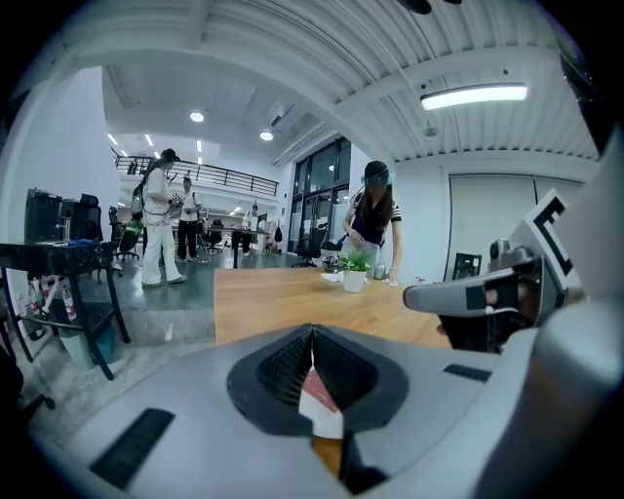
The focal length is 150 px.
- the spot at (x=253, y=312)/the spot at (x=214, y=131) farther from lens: the spot at (x=214, y=131)
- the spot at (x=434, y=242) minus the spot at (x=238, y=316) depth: 207 cm
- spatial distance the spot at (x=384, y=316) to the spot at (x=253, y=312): 40 cm
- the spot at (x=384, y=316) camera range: 42 cm
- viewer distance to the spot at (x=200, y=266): 264 cm
